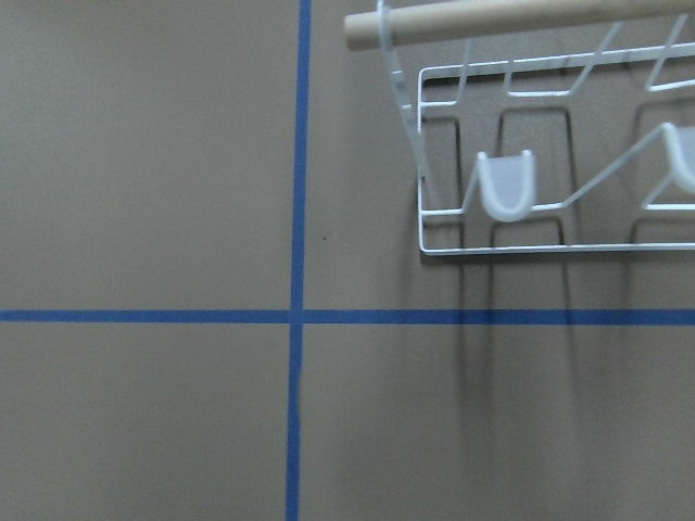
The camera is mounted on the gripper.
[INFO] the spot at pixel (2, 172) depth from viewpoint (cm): 45
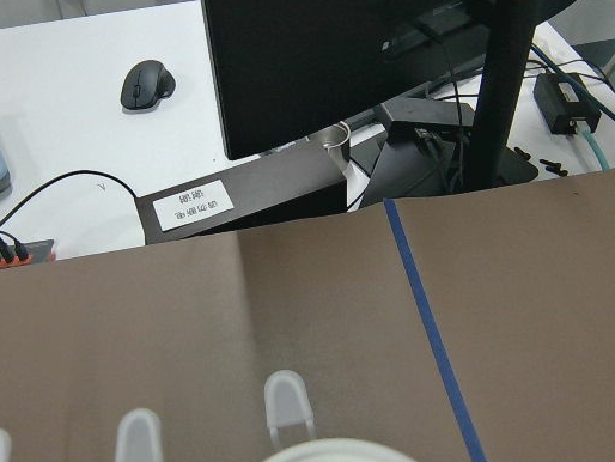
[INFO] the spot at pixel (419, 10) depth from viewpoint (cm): 53
